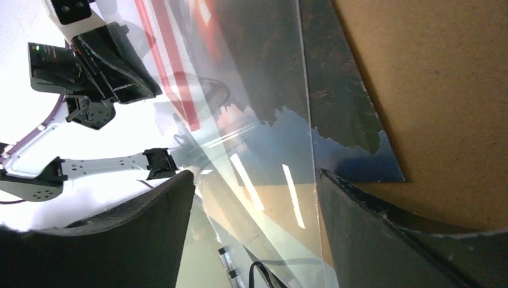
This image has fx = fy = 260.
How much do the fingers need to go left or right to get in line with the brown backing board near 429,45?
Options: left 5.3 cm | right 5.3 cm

right 5.3 cm

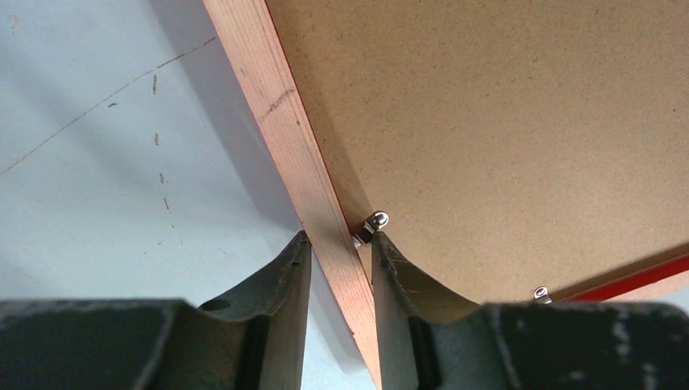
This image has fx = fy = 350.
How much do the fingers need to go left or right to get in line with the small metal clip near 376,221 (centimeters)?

Right 1.5 cm

